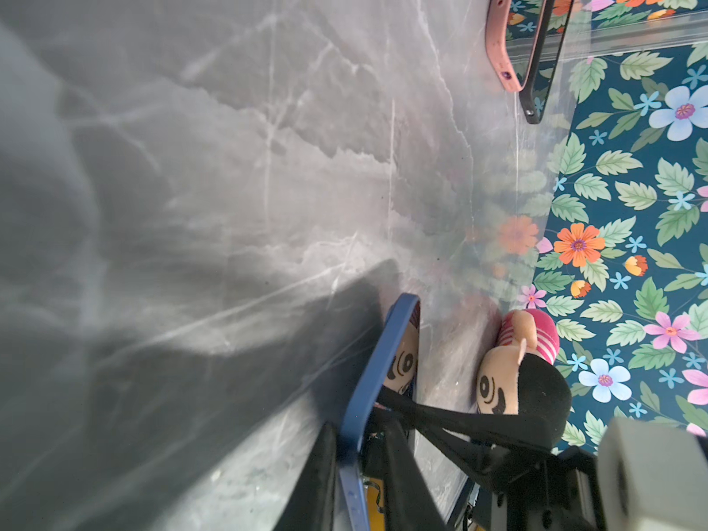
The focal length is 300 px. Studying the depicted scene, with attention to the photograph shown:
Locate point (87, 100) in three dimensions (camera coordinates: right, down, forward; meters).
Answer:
(-0.044, -0.025, 0.050)

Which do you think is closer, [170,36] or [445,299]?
[170,36]

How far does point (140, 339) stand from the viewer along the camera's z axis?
0.209 feet

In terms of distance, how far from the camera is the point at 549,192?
573 millimetres

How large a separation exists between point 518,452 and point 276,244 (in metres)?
0.170

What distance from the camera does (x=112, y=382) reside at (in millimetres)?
61

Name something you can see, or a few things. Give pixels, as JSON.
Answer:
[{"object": "blue-edged black-glass phone", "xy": [380, 350]}]

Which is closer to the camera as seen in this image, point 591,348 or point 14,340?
point 14,340

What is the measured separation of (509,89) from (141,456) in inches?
10.42

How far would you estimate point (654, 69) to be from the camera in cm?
54.1

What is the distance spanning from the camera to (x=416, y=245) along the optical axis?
0.508 feet

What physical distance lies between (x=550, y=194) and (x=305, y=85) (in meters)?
0.676

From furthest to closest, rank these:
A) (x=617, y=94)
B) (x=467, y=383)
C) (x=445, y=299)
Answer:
(x=617, y=94) > (x=467, y=383) > (x=445, y=299)

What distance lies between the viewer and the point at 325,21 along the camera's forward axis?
0.082m

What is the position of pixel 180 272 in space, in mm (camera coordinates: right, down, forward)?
(-38, 2, 67)

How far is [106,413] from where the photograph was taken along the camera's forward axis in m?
0.062

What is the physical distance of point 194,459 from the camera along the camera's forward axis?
0.079 meters
